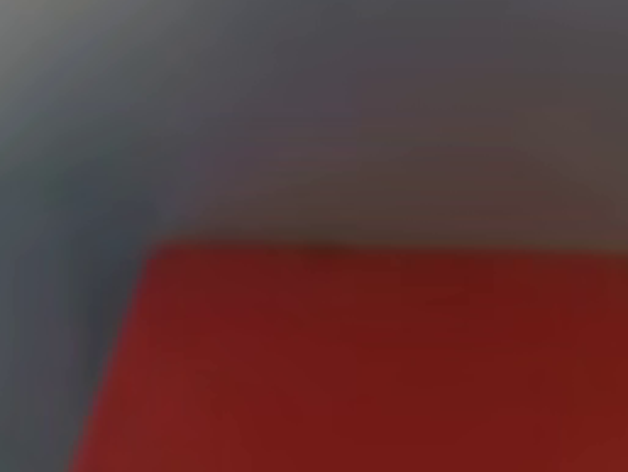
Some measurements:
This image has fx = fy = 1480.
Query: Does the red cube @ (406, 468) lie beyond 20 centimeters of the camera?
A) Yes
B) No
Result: B)
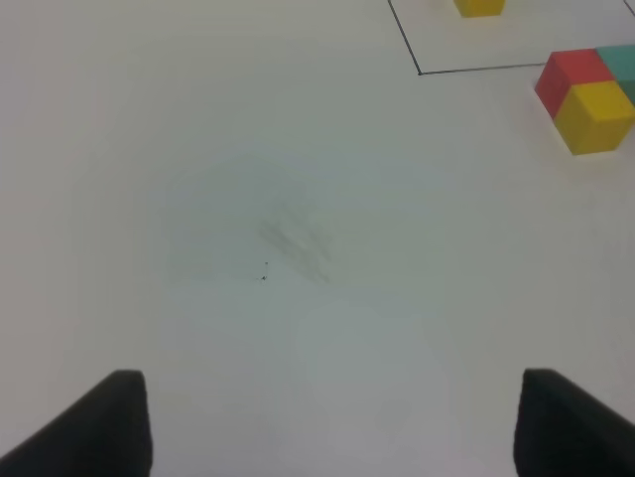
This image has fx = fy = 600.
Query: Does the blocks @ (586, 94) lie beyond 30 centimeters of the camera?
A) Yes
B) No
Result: A)
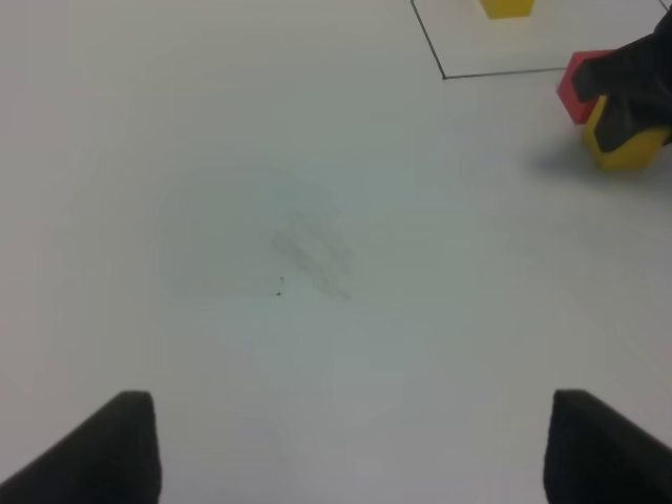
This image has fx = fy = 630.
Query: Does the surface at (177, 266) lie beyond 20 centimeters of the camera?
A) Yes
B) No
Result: A)
